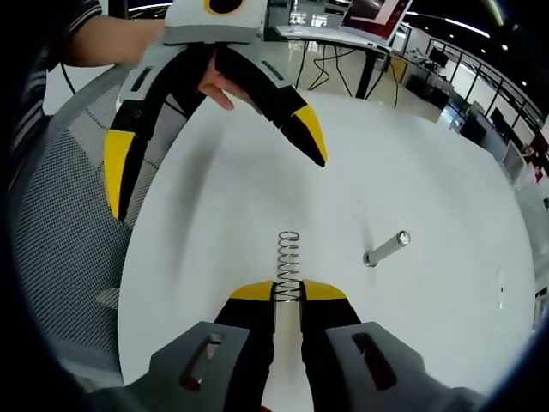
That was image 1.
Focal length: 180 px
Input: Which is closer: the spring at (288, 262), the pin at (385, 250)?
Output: pin
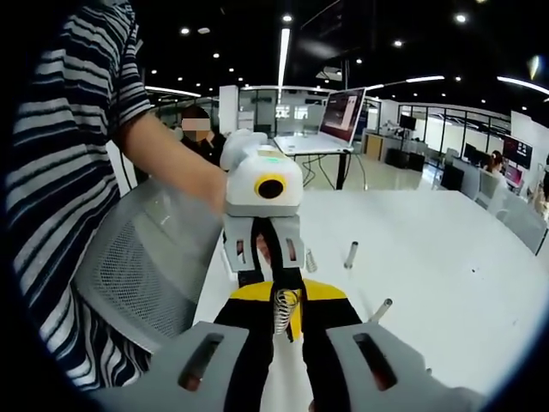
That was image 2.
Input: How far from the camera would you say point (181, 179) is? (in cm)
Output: 23.1
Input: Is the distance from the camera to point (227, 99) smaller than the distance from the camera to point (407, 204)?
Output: No.
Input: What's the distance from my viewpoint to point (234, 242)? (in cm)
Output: 16.6
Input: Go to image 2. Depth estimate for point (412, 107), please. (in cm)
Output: 416.0
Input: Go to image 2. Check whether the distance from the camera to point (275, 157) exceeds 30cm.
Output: No.
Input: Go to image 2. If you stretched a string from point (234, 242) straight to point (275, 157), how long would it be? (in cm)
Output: 8.7
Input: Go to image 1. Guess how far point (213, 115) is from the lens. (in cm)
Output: 28.4
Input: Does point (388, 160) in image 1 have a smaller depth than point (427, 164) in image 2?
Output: Yes.
